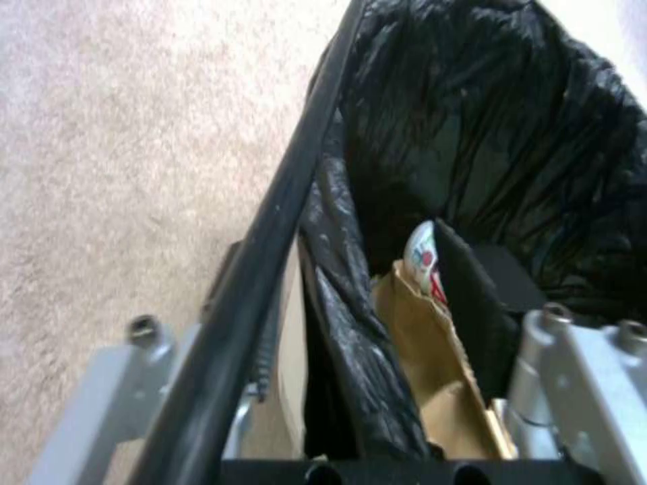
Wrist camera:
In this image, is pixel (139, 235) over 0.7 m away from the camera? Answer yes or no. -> No.
